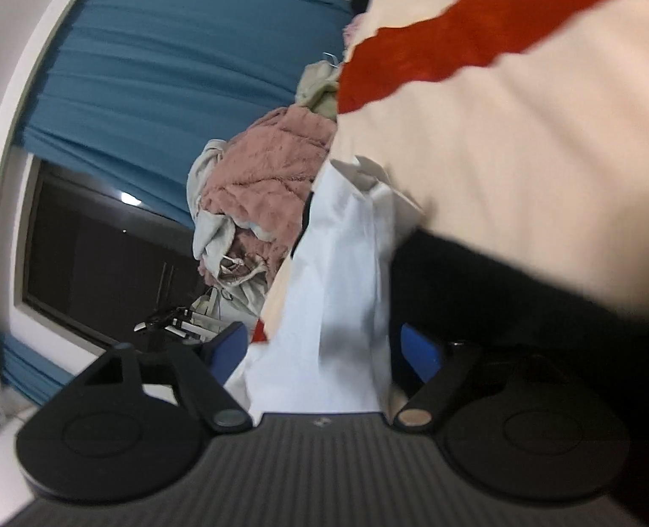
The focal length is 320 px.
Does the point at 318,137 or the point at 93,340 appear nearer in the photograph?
the point at 318,137

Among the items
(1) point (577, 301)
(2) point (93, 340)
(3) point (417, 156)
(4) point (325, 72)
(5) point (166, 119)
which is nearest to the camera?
(1) point (577, 301)

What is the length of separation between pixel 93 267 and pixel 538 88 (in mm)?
2117

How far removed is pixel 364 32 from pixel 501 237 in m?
0.384

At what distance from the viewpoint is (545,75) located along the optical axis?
97 millimetres

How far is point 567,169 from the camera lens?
0.278 feet

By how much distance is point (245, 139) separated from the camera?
39.54 inches

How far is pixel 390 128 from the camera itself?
24.9cm

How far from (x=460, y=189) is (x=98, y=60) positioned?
2.001 m

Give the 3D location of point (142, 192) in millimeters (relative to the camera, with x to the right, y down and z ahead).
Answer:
(-902, -345, 1352)

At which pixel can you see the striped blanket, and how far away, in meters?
[509, 138], 0.121 meters

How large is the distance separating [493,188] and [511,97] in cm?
5.2

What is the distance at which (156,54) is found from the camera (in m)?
1.208

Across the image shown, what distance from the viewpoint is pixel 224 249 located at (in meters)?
1.036

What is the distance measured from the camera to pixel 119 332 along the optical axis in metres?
1.652

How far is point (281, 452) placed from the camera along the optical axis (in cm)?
5.2

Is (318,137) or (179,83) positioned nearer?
(318,137)

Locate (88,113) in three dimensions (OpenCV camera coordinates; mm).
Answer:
(-1287, -803, 1208)
